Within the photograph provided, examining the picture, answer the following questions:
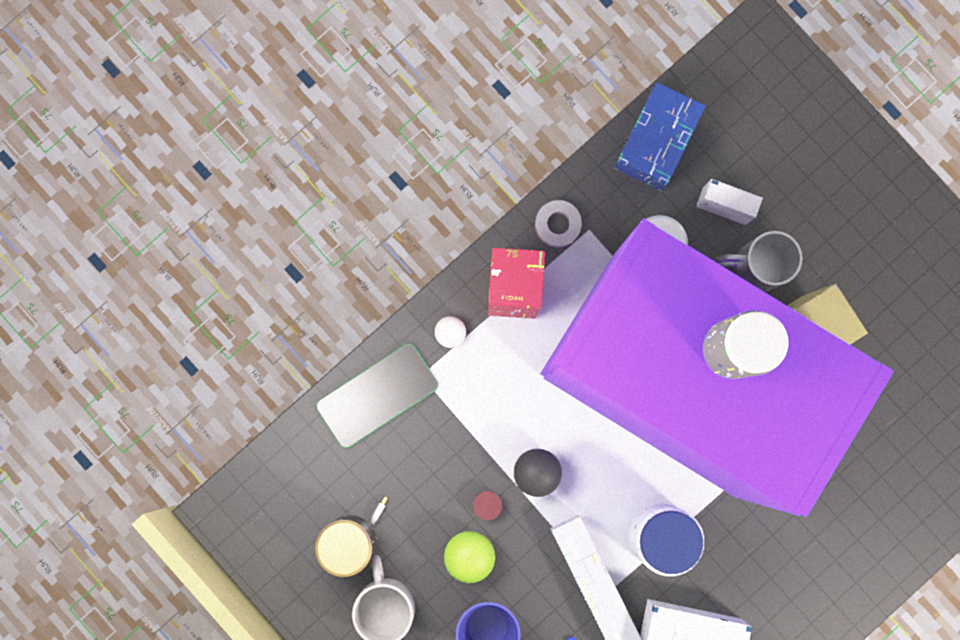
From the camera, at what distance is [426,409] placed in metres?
2.101

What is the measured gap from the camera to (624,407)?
1.681m

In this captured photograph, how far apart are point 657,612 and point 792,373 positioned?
47.3 cm

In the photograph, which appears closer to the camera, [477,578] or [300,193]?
[477,578]

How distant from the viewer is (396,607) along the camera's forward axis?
6.820 ft

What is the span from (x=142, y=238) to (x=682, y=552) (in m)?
1.509

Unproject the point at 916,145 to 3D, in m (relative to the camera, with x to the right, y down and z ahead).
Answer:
(0.885, -0.354, 3.064)

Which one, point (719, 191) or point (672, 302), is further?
point (719, 191)

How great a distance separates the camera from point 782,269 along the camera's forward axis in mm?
2112

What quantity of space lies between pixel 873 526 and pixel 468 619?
22.62 inches

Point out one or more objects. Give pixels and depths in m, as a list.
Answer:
- phone (377, 395): 2.093 m
- box (516, 283): 1.903 m

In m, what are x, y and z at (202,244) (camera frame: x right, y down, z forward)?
(-0.559, -0.152, 3.046)

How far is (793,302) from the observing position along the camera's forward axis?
6.857ft

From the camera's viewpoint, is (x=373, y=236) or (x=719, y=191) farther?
(x=373, y=236)

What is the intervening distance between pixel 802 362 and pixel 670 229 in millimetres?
379

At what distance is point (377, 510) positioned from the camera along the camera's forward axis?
2080 millimetres

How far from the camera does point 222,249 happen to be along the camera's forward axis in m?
3.046

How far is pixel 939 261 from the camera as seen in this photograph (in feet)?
6.947
